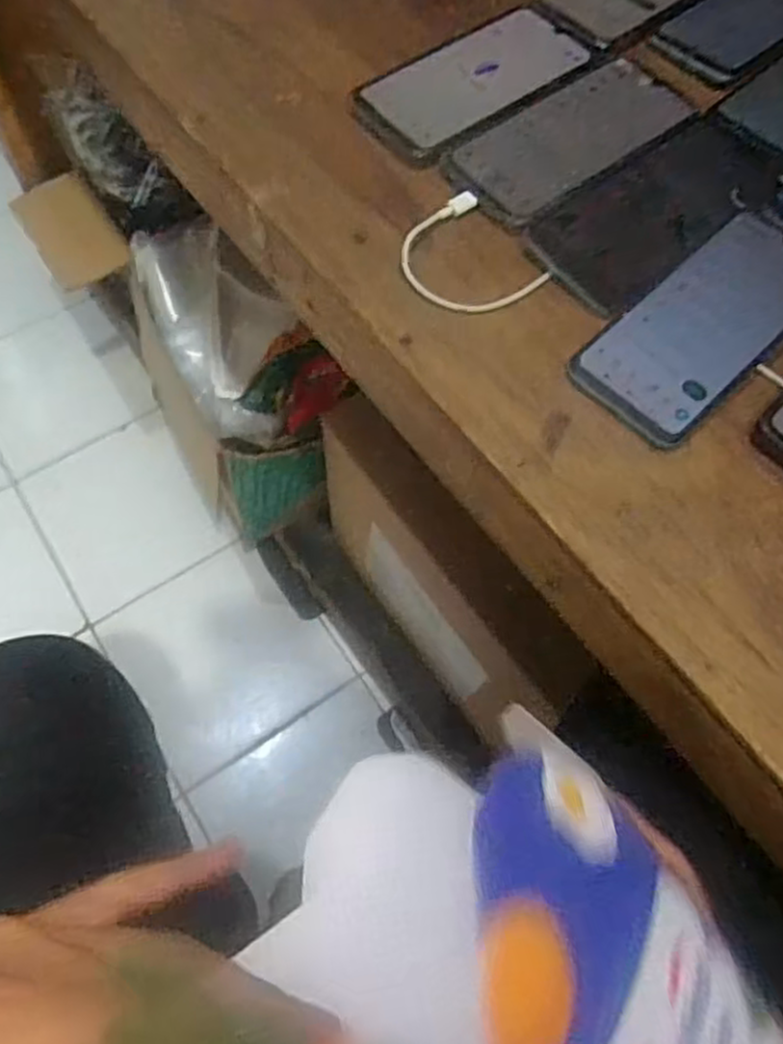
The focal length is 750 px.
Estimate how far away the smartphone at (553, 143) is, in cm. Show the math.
Opposite edges: (480, 203), (662, 86)
True span parallel to the image plane ≈ 14.5 cm
Span in the image = √((662 - 480)² + (203 - 86)²) = 216 px
Depth = focal length · true span / span in the image = 750 · 14.5 / 216 = 50.3 cm
